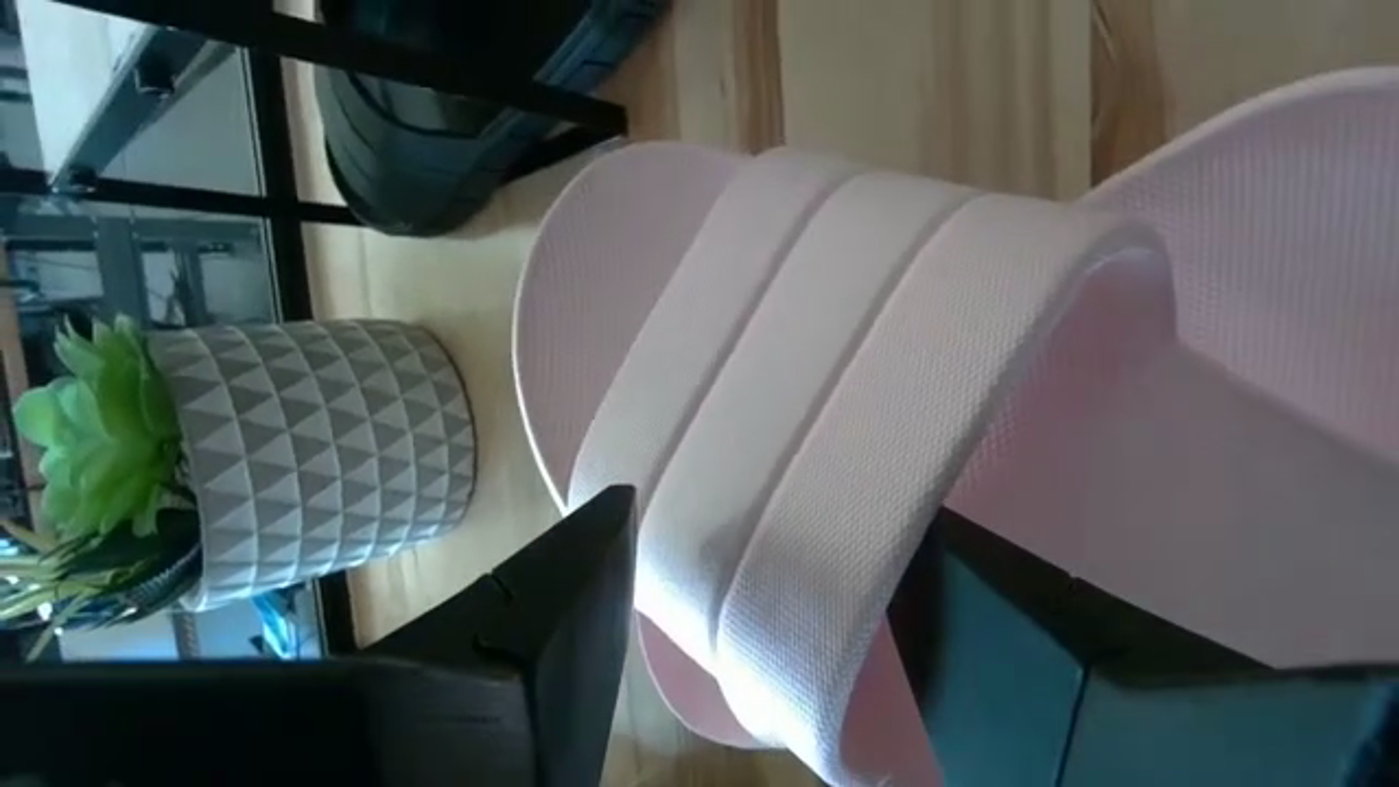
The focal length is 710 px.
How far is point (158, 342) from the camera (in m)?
0.278
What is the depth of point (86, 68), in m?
0.195
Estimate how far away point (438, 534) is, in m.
0.379
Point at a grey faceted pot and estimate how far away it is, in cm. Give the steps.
Location: (322, 407)
Edges: (188, 469), (472, 430)
Span in pixels = √((472 − 188)² + (469 − 430)²) = 287 px
Real span ≈ 12.2 cm
Depth = focal length × real span ÷ span in pixels = 710 × 12.2 ÷ 287 = 30.2 cm
